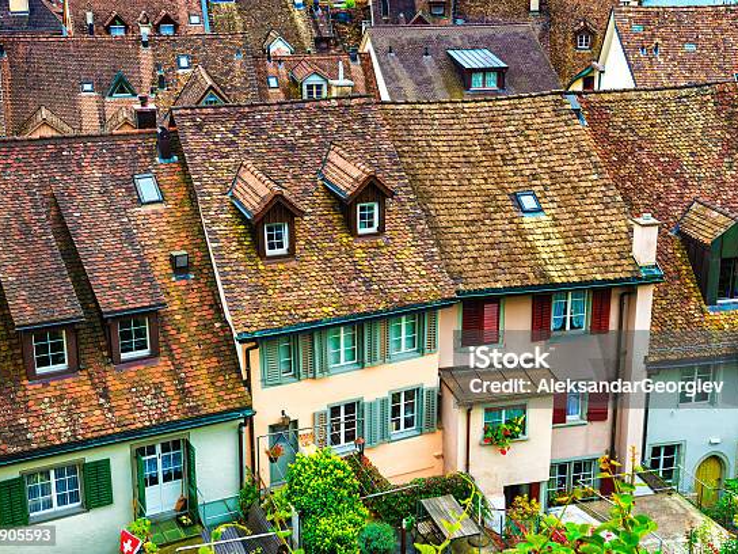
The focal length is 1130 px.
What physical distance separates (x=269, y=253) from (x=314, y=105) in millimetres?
6252

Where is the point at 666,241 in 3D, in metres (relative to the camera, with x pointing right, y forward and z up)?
(9.95, 37.57, 1.20)

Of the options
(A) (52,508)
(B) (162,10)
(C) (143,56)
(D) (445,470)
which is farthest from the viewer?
(B) (162,10)

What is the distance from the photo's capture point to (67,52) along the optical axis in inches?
2255

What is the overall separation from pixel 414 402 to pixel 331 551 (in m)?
7.48

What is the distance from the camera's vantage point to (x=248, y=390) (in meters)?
30.2

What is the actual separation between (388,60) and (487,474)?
35.7 metres

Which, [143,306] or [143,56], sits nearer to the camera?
[143,306]

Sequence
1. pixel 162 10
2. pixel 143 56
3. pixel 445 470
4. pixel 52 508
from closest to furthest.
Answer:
pixel 52 508 < pixel 445 470 < pixel 143 56 < pixel 162 10

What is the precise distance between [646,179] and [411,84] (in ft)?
86.6

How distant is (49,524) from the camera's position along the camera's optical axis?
28.3 m

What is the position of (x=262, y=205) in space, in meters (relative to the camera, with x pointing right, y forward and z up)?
(-2.88, 30.46, 1.92)

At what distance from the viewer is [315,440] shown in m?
31.7

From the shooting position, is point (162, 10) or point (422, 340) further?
point (162, 10)

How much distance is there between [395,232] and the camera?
3303 cm

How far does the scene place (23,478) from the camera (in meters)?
27.7

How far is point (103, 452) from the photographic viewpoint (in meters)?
28.6

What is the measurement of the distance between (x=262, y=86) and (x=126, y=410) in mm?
36837

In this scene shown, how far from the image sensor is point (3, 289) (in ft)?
93.9

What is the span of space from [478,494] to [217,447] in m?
7.27

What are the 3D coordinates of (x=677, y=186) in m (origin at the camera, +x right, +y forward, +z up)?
(10.66, 38.82, 3.12)

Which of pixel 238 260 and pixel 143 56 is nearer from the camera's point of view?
pixel 238 260

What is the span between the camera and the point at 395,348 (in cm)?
3253
